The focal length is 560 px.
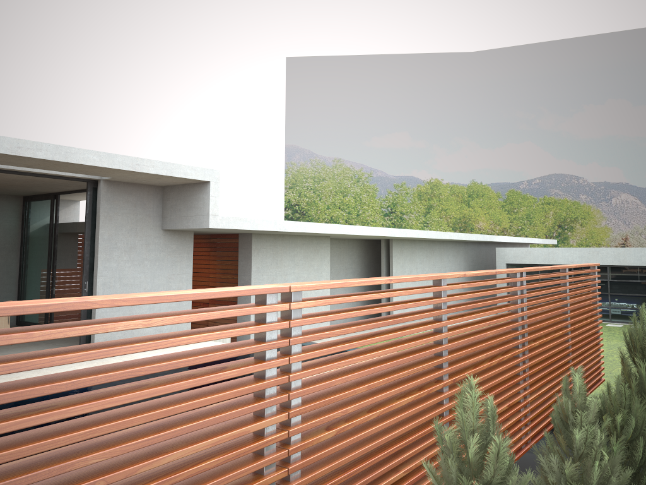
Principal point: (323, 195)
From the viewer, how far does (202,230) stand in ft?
39.8

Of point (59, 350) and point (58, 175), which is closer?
point (59, 350)

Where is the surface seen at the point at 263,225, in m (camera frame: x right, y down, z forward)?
(-1.30, 0.64, 12.17)

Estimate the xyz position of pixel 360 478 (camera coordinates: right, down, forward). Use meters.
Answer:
(0.21, 1.60, 3.17)

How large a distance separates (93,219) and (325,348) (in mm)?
9078

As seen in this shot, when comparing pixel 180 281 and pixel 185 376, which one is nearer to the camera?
pixel 185 376

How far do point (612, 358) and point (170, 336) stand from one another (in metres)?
14.0

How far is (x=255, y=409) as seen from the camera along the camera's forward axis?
2488 millimetres

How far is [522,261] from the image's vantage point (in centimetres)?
2269

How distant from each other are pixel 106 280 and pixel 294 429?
29.6ft

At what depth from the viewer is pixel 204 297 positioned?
2292 millimetres

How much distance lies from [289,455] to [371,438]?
84cm

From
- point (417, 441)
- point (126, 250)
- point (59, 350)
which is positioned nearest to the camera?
point (59, 350)

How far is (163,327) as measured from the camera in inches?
462

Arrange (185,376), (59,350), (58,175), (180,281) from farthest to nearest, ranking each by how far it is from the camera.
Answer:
(180,281), (58,175), (185,376), (59,350)

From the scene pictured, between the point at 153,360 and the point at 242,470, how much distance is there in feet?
2.22

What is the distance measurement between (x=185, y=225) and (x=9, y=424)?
9.89 metres

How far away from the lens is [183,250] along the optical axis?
12270 mm

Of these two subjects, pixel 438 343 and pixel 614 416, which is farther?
pixel 614 416

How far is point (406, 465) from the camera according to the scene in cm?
359

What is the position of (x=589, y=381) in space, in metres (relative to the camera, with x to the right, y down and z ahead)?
(3.72, 2.60, 7.79)

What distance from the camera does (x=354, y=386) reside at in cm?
320

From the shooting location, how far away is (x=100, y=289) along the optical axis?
10.6m
